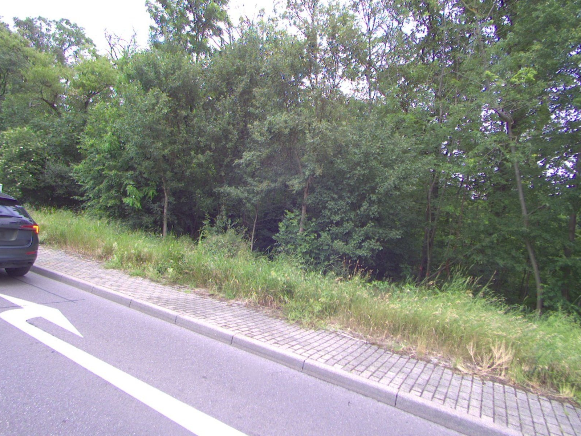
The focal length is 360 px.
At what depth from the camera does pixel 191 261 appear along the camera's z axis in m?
7.10

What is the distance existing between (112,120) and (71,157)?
16.0 feet

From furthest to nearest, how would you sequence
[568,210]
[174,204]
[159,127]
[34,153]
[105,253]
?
[34,153] > [174,204] > [159,127] > [568,210] > [105,253]

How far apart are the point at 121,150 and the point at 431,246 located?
43.9 feet

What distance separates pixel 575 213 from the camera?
9260 millimetres

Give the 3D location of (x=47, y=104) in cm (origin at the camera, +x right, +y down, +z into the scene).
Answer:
(-1415, -636, 2075)

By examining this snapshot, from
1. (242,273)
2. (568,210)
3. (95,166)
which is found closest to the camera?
(242,273)

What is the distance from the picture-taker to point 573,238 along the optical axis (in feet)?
34.2

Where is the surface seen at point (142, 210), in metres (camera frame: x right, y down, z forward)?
(-6.13, -0.28, 14.72)

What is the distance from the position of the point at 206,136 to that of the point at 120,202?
15.0ft

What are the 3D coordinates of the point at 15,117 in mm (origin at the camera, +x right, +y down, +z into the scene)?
(-14697, -5156, 18980)

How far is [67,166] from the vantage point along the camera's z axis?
1848 centimetres

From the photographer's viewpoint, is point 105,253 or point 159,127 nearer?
point 105,253

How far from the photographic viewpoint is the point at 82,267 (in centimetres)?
734

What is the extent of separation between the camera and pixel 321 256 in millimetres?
10609

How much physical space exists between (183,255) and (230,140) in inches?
284

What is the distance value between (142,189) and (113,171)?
1303 mm

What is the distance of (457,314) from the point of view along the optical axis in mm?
5170

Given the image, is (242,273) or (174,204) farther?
(174,204)

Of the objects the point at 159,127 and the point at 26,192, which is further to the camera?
the point at 26,192

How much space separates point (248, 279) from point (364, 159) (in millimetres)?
5490

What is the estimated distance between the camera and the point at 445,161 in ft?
36.5

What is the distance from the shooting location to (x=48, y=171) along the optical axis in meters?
17.8
